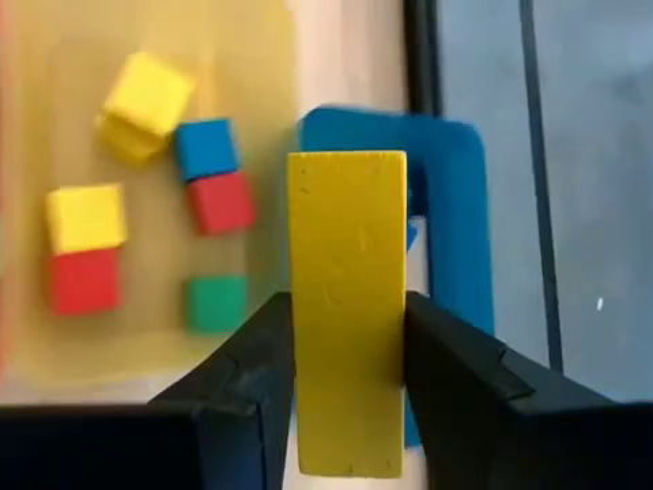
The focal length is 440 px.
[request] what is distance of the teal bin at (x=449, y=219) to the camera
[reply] 12.1 in.
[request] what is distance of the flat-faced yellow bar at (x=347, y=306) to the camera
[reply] 3.7 in.
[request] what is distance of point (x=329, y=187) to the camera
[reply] 3.6 in.
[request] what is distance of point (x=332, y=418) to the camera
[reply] 3.9 in.
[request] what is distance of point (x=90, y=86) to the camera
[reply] 9.3 in.
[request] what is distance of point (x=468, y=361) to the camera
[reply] 2.8 in.
